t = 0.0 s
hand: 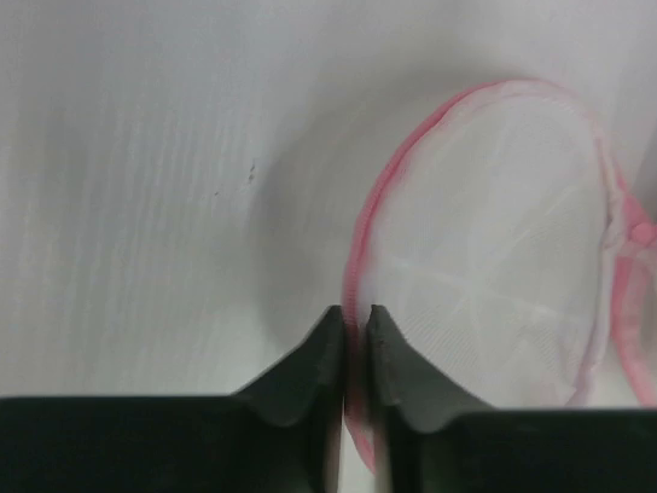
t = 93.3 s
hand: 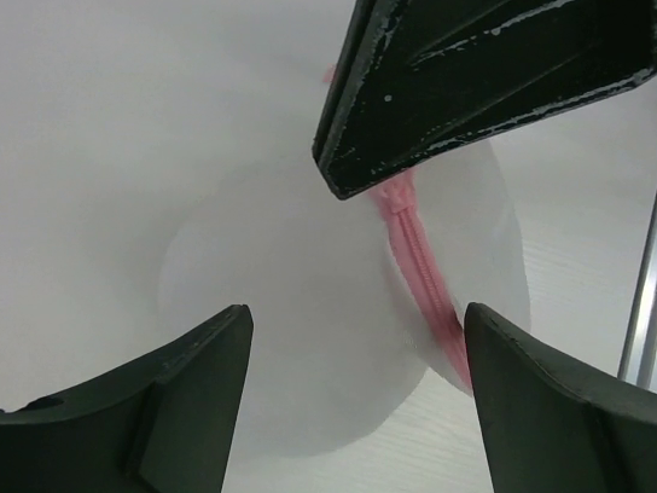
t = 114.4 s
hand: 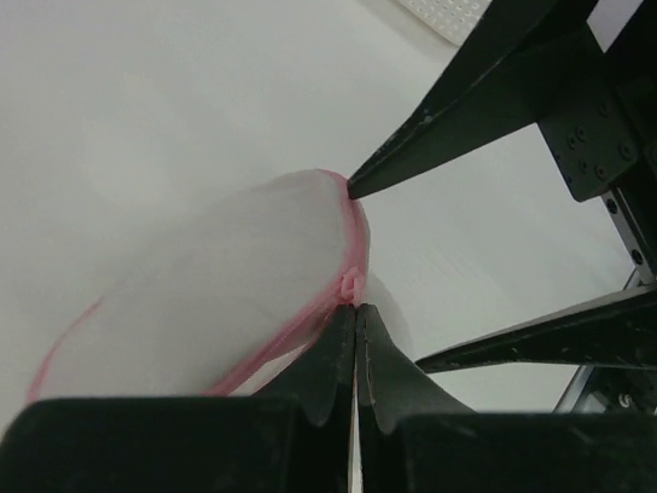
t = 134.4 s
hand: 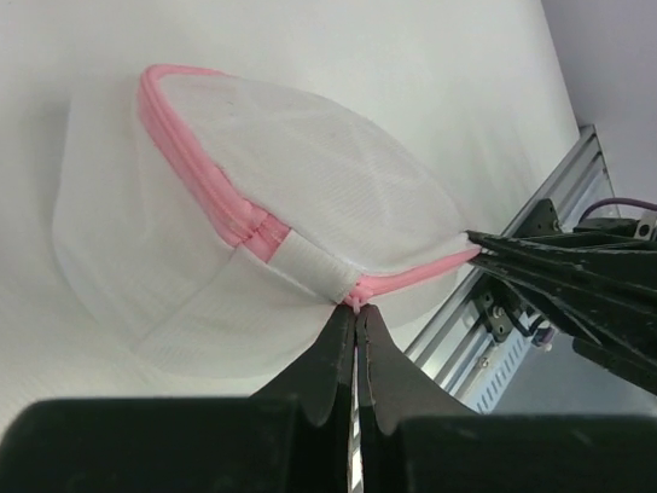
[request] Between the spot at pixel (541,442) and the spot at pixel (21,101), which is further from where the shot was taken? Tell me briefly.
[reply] Probably the spot at pixel (21,101).
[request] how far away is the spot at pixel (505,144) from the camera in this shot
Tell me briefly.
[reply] 52.3 centimetres or so.
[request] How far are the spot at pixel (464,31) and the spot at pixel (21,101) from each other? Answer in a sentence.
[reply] It's about 41.0 centimetres.
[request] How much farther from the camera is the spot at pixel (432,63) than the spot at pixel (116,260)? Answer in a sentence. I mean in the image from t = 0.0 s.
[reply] The spot at pixel (432,63) is farther by 2.1 centimetres.
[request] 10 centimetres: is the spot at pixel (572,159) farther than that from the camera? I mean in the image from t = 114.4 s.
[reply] yes
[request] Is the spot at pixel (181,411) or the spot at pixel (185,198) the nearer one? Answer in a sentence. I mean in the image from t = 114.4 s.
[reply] The spot at pixel (181,411) is the nearer one.
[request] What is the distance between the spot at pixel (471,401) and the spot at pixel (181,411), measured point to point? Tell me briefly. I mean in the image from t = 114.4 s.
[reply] Approximately 40.3 centimetres.
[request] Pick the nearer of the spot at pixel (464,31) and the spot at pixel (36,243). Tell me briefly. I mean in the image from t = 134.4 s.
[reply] The spot at pixel (36,243), by the look of it.
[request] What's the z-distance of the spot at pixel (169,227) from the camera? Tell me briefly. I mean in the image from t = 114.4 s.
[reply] Maybe 37.4 centimetres.
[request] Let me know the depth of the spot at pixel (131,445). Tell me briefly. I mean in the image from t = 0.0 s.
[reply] Depth: 3.3 centimetres.
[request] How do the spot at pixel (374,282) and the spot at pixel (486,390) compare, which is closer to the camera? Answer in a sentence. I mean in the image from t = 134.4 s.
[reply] It looks like the spot at pixel (374,282) is nearer.
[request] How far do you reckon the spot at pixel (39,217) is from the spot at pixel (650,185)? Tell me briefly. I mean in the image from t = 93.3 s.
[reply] Around 46.9 centimetres.
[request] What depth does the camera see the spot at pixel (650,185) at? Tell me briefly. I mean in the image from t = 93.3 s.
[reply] Depth: 36.8 centimetres.
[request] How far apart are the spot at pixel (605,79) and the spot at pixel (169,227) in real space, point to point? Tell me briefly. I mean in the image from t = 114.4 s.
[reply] Roughly 31.7 centimetres.
